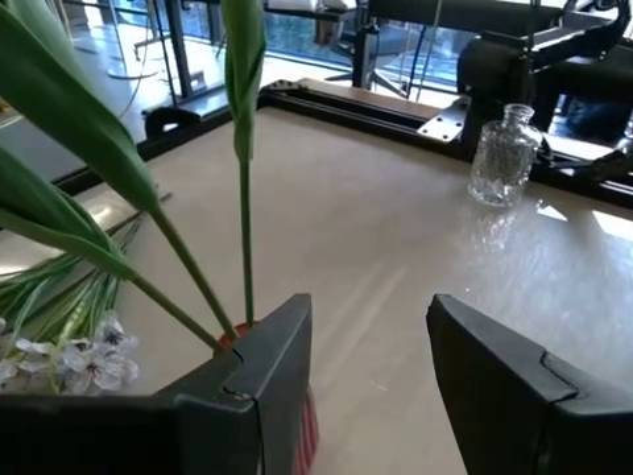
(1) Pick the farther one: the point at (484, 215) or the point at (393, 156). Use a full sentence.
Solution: When the point at (484, 215) and the point at (393, 156) are compared by camera distance, the farther is the point at (393, 156).
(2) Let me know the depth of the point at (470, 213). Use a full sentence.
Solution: Measured from the camera, the point at (470, 213) is 19.5 inches away.
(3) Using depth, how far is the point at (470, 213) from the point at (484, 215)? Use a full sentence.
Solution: Between the point at (470, 213) and the point at (484, 215), the distance is 0.7 inches.
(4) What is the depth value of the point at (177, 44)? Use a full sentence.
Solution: In camera coordinates, the point at (177, 44) has a depth of 116.4 inches.
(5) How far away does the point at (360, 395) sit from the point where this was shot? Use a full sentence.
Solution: The camera is separated from the point at (360, 395) by 11.9 inches.
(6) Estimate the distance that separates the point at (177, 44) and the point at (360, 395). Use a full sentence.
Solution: distance from the point at (177, 44) to the point at (360, 395) is roughly 125.2 inches
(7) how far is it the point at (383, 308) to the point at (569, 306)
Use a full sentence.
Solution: The estimated distance from the point at (569, 306) to the point at (383, 308) is 6.6 inches.
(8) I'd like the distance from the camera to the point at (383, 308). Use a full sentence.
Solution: From where the picture was taken, the point at (383, 308) is about 14.6 inches away.
